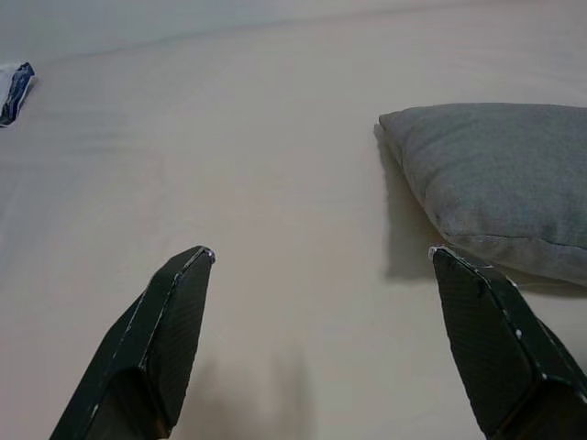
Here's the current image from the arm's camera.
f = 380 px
- So how far away from us is the surface at <258, 352> in this picture in metres? Reply in plain English.
- The depth is 0.355 metres.
- The surface at <353, 292> — depth in metres? Reply in plain English.
- 0.384 metres, roughly.
- camera-to-surface at <238, 23> minus camera-to-surface at <84, 234> in metres? Reply in plain English.
- Close to 0.372 metres.
- Which is nearer to the camera, would you say: the surface at <129, 380> or the surface at <48, 314>? Reply in plain English.
- The surface at <129, 380>, I think.
- Tell me if the surface at <484, 346> is beyond 0.043 metres from the camera.
- yep
